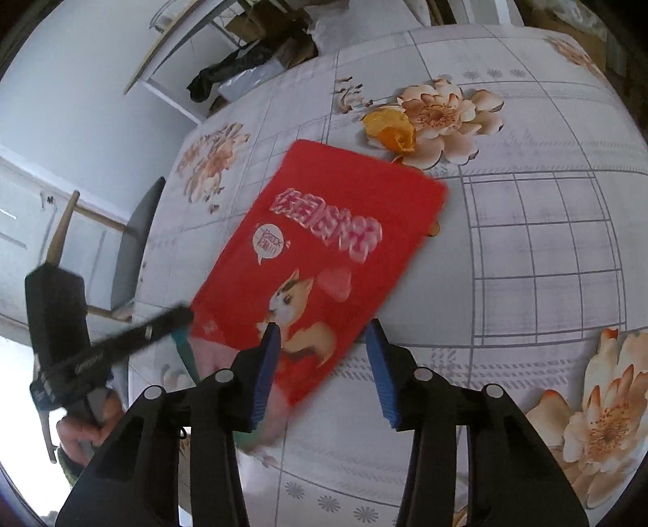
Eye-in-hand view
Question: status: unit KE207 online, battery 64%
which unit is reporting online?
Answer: KE207

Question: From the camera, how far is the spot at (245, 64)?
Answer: 24.8 in.

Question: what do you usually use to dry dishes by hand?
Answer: a dish towel

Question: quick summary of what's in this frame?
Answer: A black gripper is over a table with a floral tablecloth, where a red pouch with a cartoon squirrel on it is lying, and a hand holding another black tool is visible at the left.

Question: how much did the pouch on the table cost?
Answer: Can't tell the price from a photo.

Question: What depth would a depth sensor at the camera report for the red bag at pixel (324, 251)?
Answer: 6.1 in.

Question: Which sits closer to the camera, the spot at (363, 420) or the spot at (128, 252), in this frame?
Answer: The spot at (363, 420).

